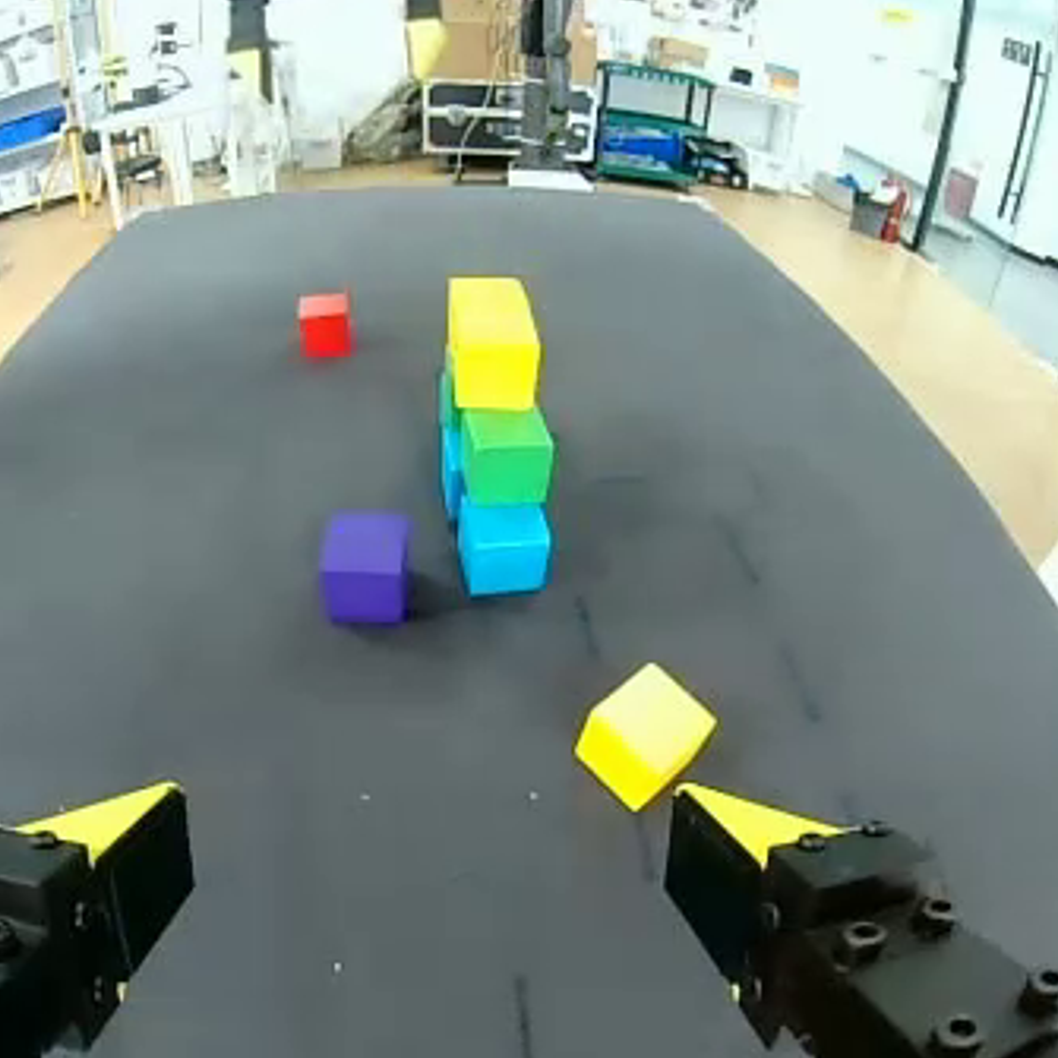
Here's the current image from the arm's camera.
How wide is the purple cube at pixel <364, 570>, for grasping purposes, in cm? 3.1
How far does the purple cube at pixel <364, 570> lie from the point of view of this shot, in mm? 237
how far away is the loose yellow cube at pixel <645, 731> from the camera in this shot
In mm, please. 192
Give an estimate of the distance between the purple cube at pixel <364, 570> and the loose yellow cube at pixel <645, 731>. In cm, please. 11.1
